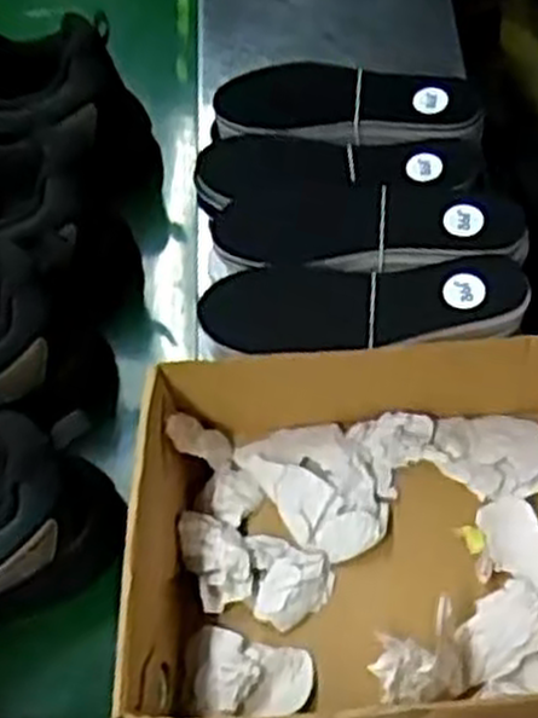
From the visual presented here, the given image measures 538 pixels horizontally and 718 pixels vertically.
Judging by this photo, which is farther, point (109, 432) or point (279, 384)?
point (109, 432)

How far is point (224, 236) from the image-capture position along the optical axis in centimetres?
66.2

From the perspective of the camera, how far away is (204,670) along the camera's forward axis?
588mm

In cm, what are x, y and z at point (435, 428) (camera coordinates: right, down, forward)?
(11.4, 4.7, 64.1)

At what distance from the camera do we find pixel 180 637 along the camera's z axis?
58.0cm

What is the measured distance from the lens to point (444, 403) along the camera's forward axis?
640 mm

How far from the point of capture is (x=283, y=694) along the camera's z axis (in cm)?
56.6

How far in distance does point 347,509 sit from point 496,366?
0.437ft

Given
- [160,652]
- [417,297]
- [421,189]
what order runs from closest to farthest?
[160,652], [417,297], [421,189]

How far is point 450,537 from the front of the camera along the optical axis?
0.605 meters

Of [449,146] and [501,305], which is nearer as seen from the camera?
[501,305]

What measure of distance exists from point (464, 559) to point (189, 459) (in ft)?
0.617

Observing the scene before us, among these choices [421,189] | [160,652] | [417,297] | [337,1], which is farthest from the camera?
[337,1]

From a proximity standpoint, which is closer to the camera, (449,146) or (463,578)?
(463,578)

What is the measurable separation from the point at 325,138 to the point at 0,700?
45.8 cm

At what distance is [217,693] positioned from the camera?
571 mm

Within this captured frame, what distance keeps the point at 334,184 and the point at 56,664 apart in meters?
0.373

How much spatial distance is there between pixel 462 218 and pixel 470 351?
10.3 cm

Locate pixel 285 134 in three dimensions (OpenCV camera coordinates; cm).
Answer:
(1.5, -17.3, 74.9)

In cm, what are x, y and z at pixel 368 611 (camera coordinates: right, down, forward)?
(6.2, 15.7, 58.9)

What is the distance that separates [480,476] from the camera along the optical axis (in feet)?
2.044

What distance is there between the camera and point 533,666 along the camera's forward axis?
550mm

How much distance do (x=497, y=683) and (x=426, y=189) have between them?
34.5 cm
